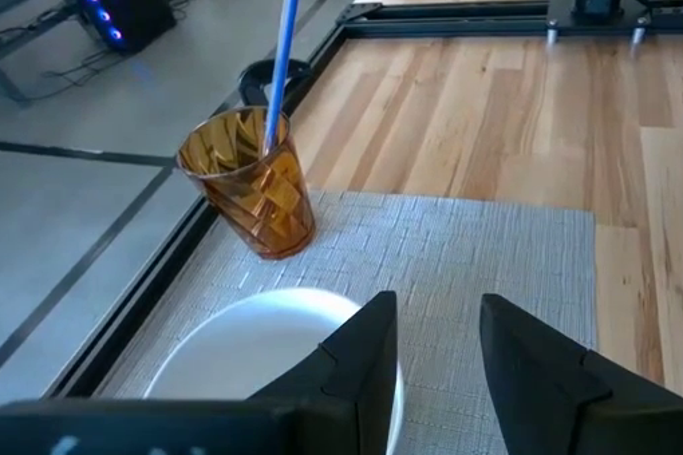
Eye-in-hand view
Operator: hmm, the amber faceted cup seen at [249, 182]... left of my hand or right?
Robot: Going by the photo, left.
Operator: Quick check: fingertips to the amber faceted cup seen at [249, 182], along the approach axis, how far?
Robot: About 22.6 cm along the axis.
